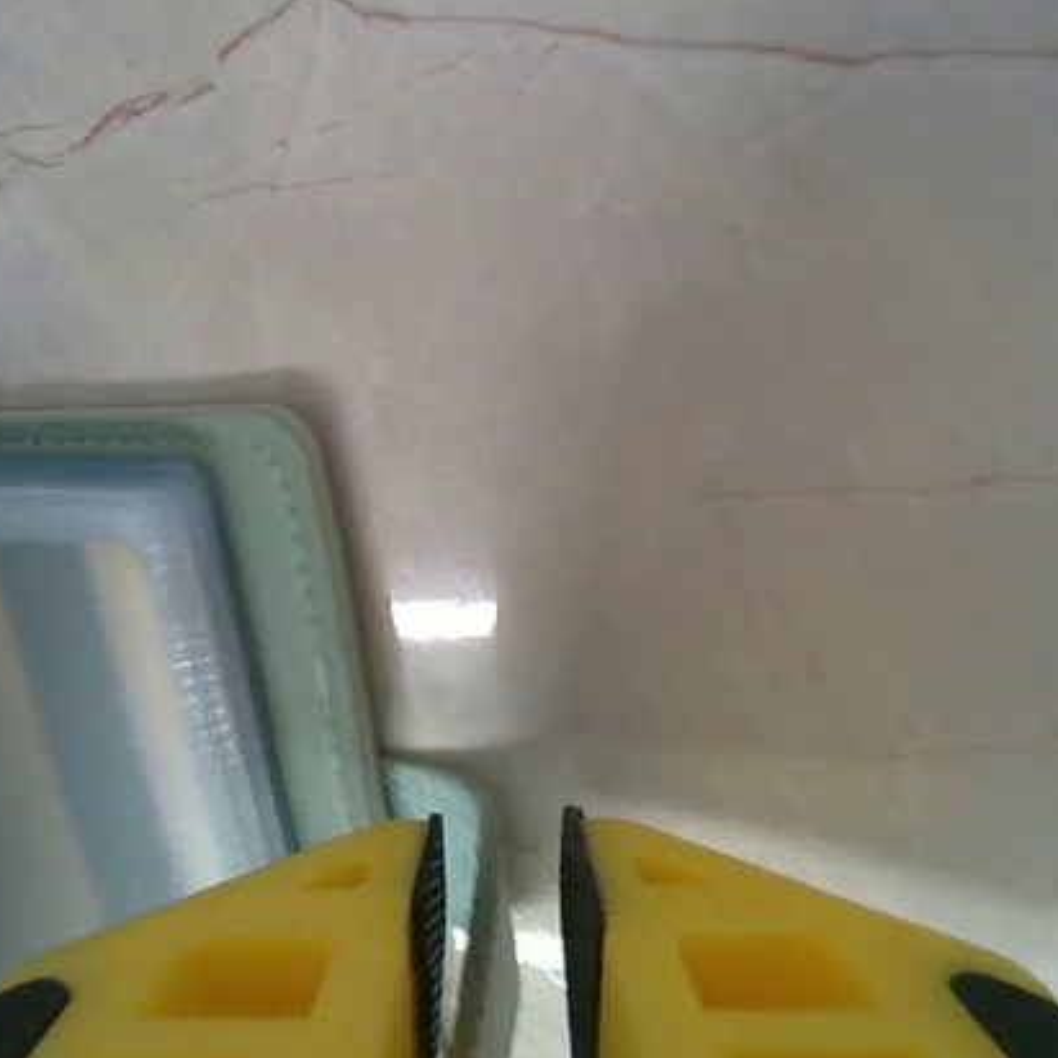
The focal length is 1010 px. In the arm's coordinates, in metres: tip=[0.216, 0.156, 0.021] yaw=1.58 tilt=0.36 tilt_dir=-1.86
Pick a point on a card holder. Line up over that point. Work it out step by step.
Card holder: pixel (63, 668)
Where the gripper would land: (545, 781)
Error right in the image ≈ -0.054 m
Error up in the image ≈ 0.008 m
Image right, in the arm's axes = (cos(yaw), sin(yaw)) = (cos(1.58), sin(1.58)) = (-0.009, 1.000)
Image up, in the arm's axes = (-sin(yaw), cos(yaw)) = (-1.000, -0.009)
Move = error right × image right + error up × image up = -0.054 × (-0.009, 1.000) + 0.008 × (-1.000, -0.009) = (-0.008, -0.054) m
New position = tip + move = (0.216, 0.156) + (-0.008, -0.054) = (0.208, 0.102) m
Length of the move = √((-0.008)² + (-0.054)²) = 0.055 m
Lined up before the move (within 0.02 m)? 0.055 ≥ 0.02, so no
